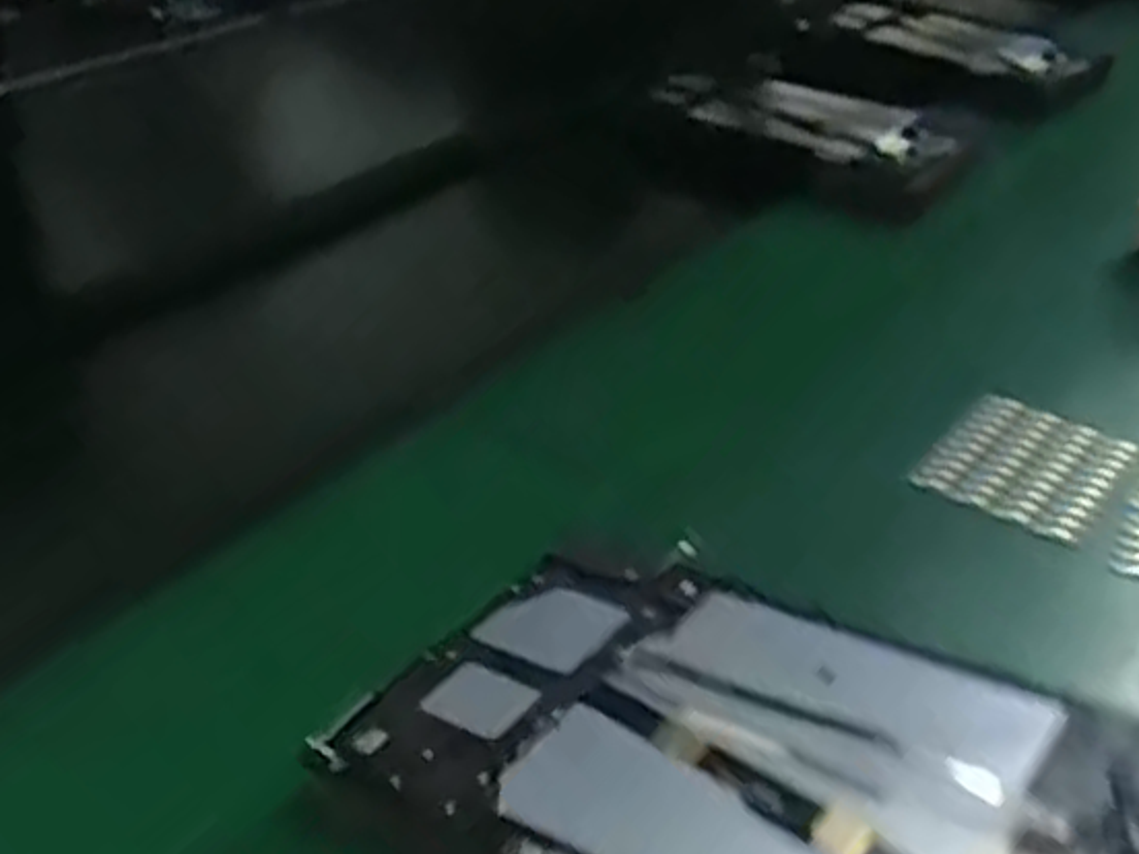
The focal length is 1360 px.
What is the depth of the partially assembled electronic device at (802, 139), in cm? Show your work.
Edge pixels: (639, 111), (952, 184)
Physical size ≈ 22.7 cm
Apparent size = √((952 − 639)² + (184 − 111)²) = 321 px
Depth = focal length × physical size ÷ apparent size = 1360 × 22.7 ÷ 321 = 96.2 cm
